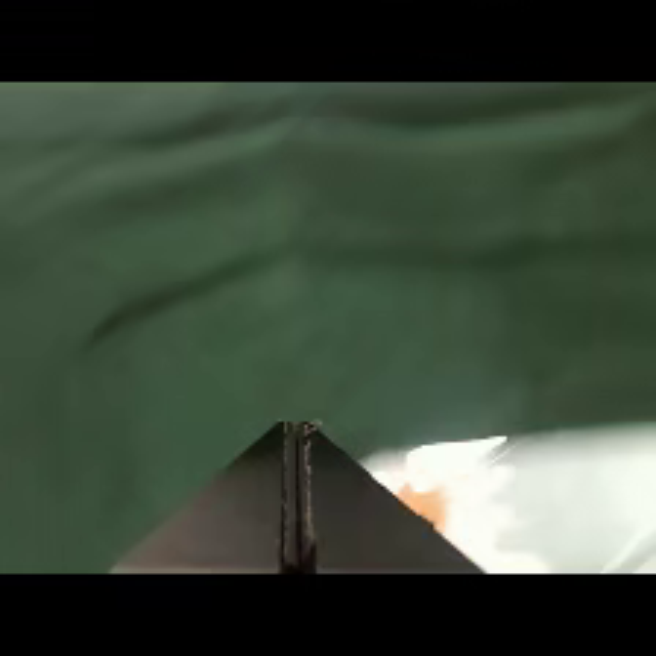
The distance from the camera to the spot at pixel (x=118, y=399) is 0.250 metres.
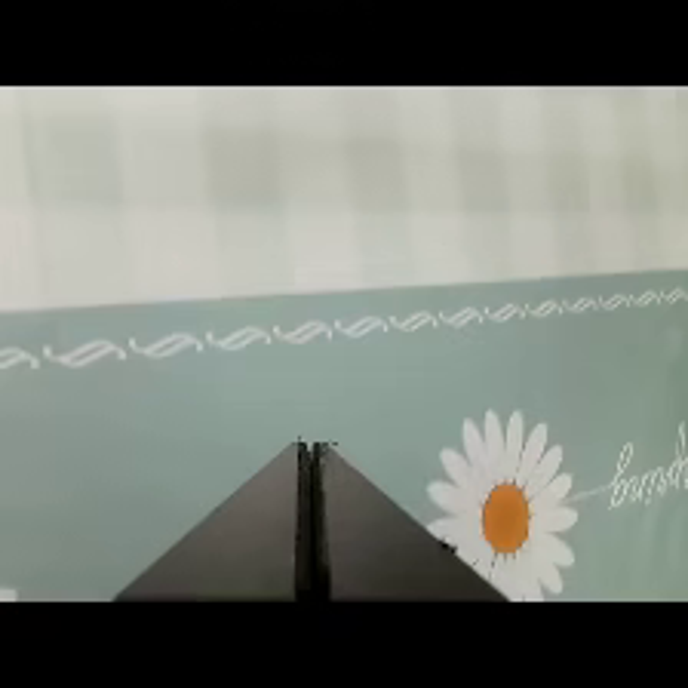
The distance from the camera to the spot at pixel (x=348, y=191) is 0.370 metres.
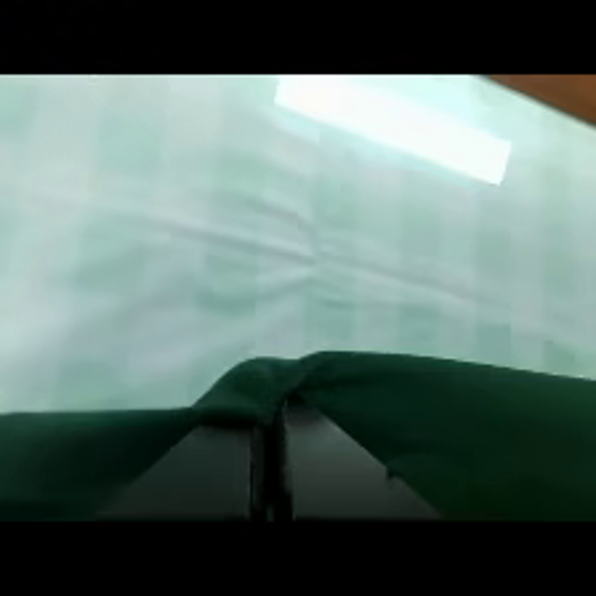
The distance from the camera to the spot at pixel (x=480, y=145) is 0.553 metres.
